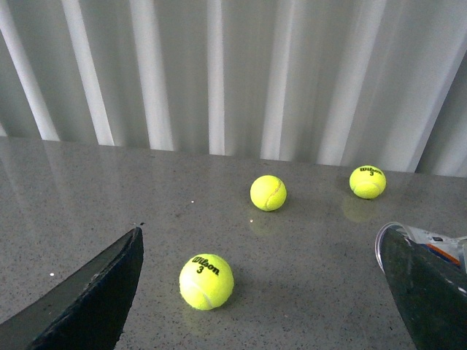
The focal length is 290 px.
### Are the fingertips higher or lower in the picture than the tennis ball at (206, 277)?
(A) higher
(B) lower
(A)

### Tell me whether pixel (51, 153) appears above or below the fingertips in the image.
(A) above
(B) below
(A)

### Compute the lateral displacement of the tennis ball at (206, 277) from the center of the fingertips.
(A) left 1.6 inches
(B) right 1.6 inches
(A)

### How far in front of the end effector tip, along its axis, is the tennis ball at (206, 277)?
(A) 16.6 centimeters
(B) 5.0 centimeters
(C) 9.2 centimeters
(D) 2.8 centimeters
(A)

